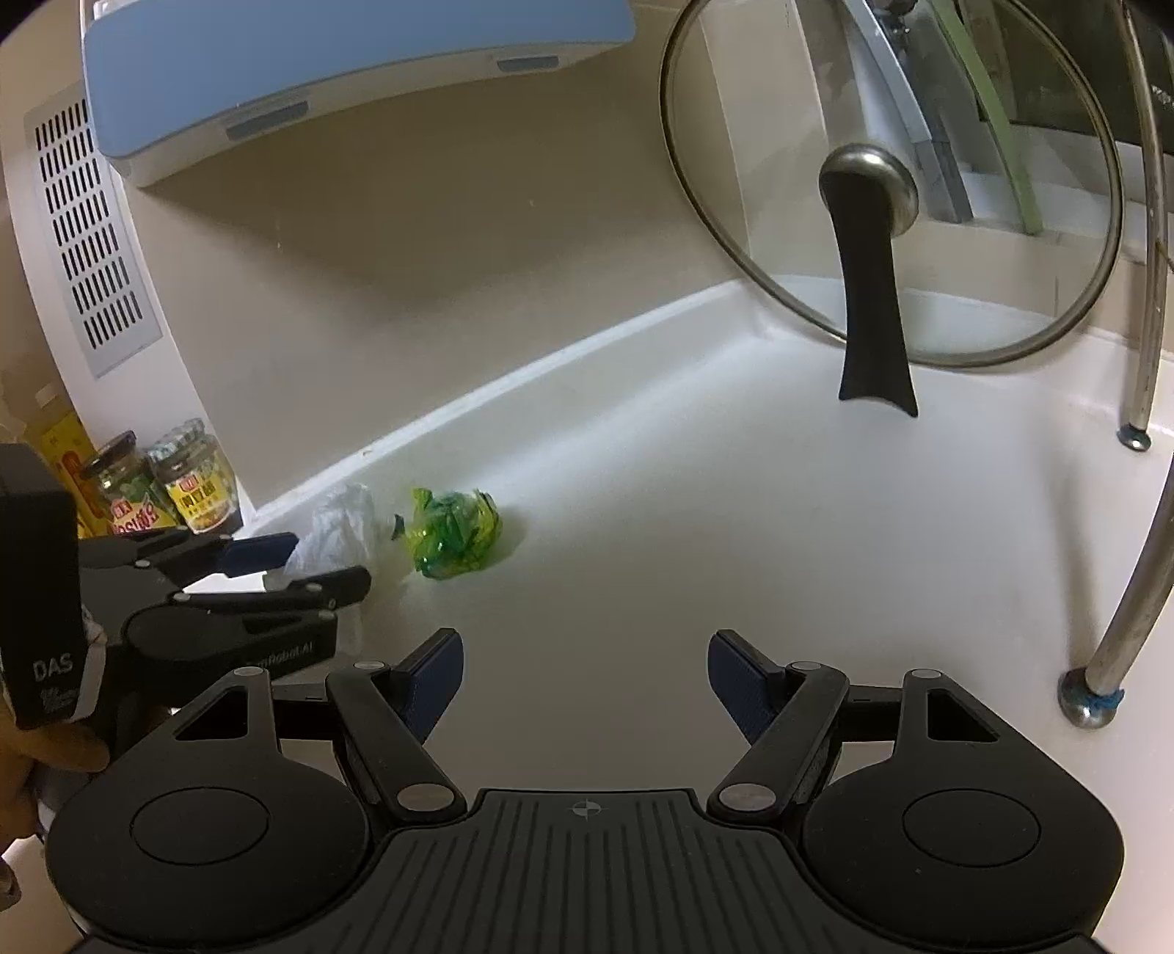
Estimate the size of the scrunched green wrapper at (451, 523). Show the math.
True size ~ 4.5 cm
Endpoints: (450, 576), (453, 492)
Size in the image = sqrt((453 - 450)**2 + (576 - 492)**2) = 84 px
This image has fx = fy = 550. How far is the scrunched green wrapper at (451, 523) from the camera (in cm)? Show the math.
Depth = focal length * true size / size in the image = 550 * 4.5 / 84 = 29.5 cm
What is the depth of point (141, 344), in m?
0.370
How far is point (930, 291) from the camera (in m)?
0.351
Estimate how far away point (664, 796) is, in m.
0.058
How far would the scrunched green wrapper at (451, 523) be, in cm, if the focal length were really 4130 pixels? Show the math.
Depth = focal length * true size / size in the image = 4130 * 4.5 / 84 = 221.2 cm
